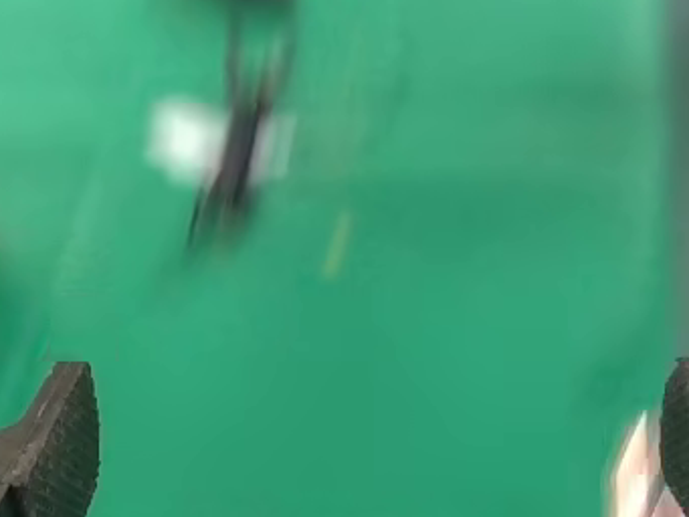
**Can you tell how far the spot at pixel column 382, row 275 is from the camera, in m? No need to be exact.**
0.49

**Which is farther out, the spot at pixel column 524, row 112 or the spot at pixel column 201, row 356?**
spot at pixel column 524, row 112

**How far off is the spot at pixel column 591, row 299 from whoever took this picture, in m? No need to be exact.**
0.47

